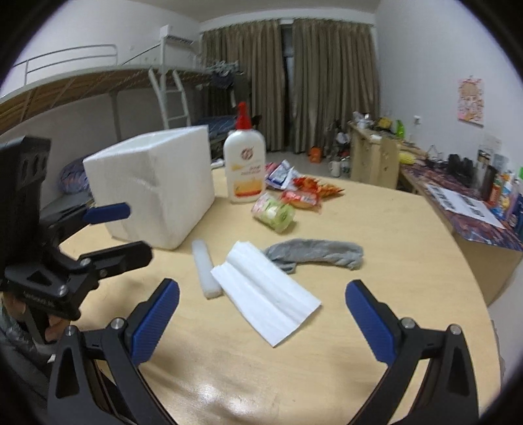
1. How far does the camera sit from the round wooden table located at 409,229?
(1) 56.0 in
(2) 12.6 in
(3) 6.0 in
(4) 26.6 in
2
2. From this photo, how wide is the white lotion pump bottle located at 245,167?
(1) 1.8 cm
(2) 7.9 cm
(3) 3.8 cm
2
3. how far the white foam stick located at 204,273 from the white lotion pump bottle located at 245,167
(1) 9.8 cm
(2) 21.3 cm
2
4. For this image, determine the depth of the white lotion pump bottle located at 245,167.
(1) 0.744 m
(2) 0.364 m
2
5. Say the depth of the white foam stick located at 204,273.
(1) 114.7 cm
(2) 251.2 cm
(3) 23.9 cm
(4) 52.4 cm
3
